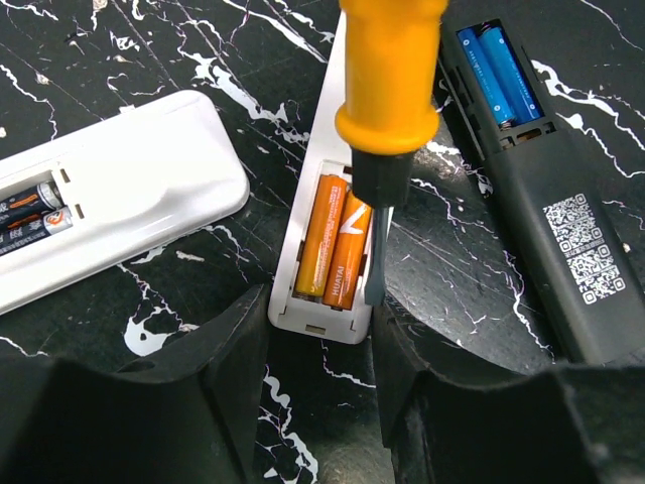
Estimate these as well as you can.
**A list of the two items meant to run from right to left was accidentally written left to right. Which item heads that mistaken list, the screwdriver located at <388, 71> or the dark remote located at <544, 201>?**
The screwdriver.

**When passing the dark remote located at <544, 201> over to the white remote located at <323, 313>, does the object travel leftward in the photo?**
Yes.

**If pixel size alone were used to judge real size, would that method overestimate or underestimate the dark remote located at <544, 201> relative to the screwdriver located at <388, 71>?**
Underestimate.

